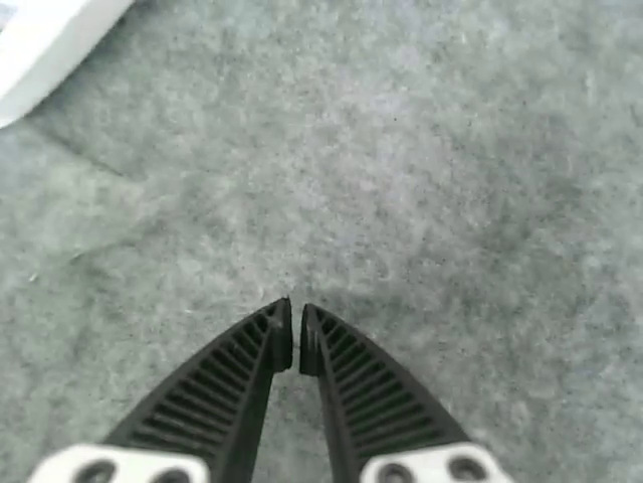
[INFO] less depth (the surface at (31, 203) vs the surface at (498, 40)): the surface at (31, 203)
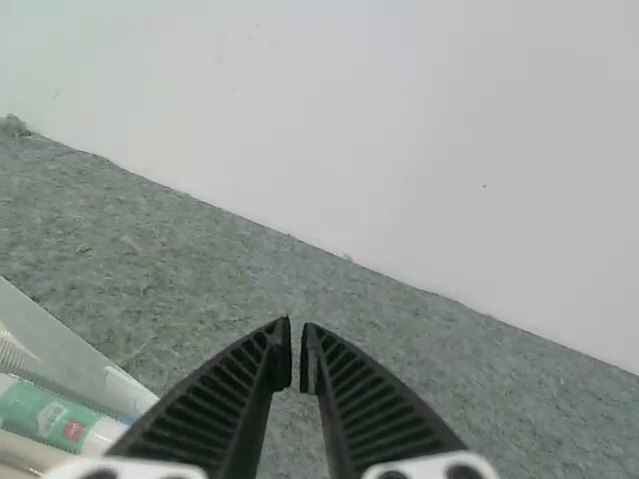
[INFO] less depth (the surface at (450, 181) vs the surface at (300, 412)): the surface at (300, 412)
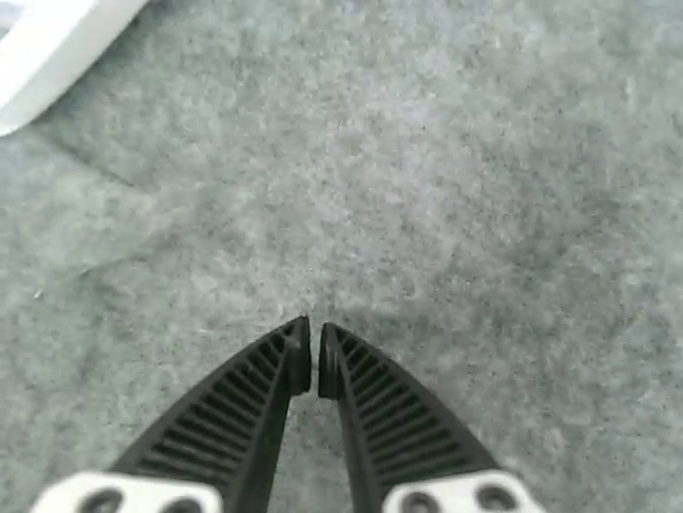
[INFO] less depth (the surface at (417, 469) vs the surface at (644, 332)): the surface at (417, 469)
